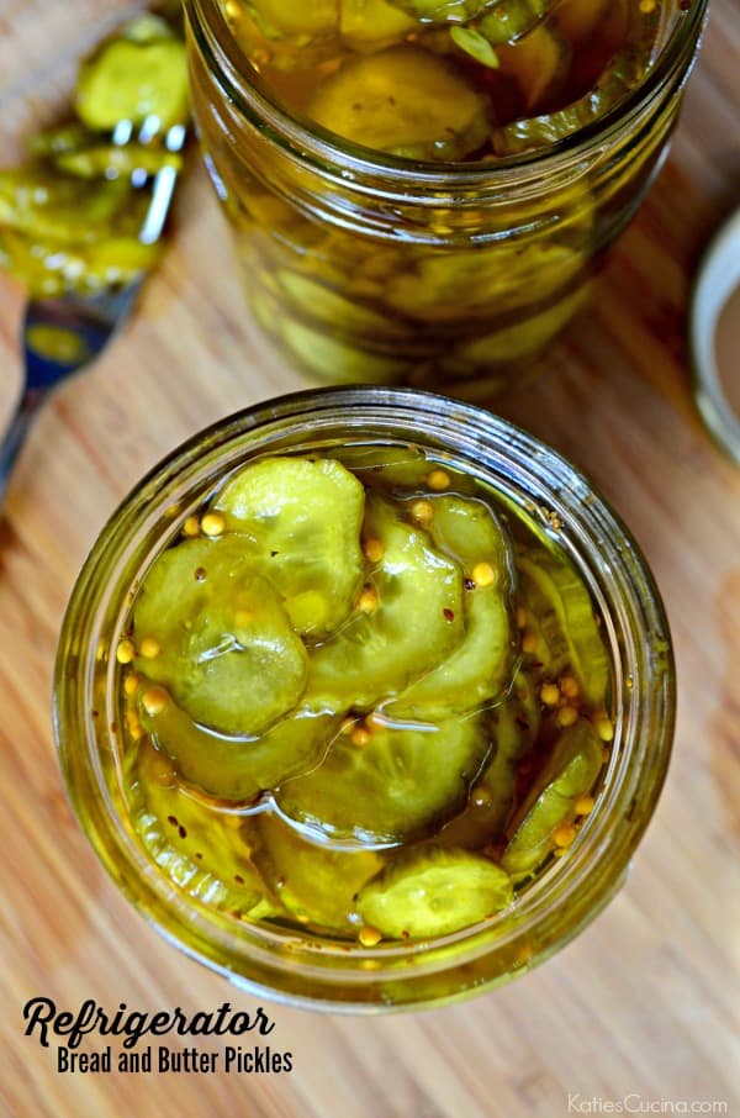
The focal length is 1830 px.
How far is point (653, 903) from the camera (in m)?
0.318
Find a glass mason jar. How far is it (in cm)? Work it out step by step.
Pixel: (622, 638)
Edge pixels: (271, 401), (469, 993)
Size in pixels = sqrt((469 - 271)**2 + (993 - 401)**2) = 624 px
Physical size ~ 9.2 cm
Depth = focal length * physical size / size in pixels = 1830 * 9.2 / 624 = 27.0 cm
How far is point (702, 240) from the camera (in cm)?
33.1
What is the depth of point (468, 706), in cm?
26.0
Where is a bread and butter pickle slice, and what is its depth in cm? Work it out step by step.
Pixel: (480, 610)
Edge pixels: (458, 711), (480, 501)
Size in pixels = sqrt((480 - 458)**2 + (711 - 501)**2) = 211 px
Physical size ~ 3.0 cm
Depth = focal length * physical size / size in pixels = 1830 * 3.0 / 211 = 26.0 cm
